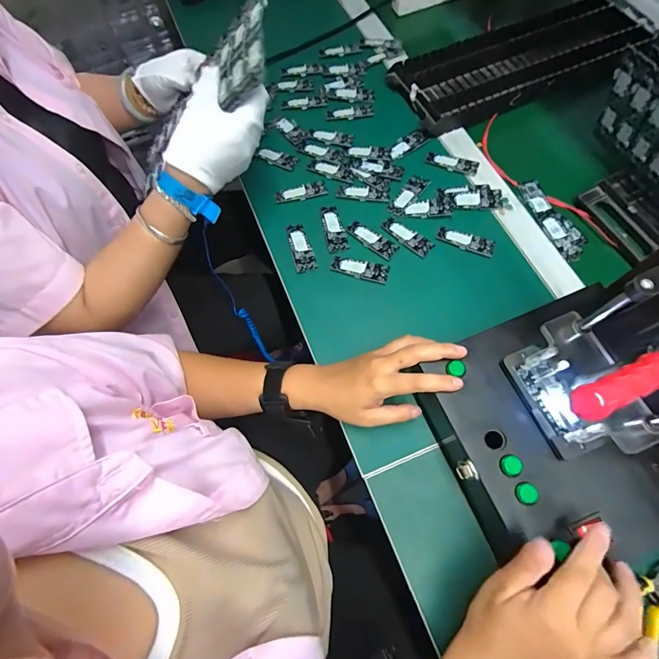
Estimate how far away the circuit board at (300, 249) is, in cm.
49.8
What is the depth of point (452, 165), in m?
0.539
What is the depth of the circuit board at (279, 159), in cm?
55.7
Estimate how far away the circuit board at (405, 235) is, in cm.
49.8
